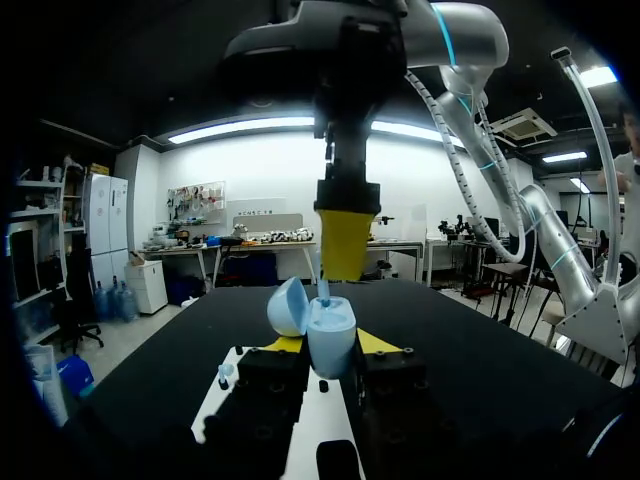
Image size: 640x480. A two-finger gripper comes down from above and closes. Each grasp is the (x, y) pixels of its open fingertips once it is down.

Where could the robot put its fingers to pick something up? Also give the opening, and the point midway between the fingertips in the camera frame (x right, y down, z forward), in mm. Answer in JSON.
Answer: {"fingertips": [[205, 375], [252, 388]], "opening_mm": 69, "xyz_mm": [-127, 154, 190]}

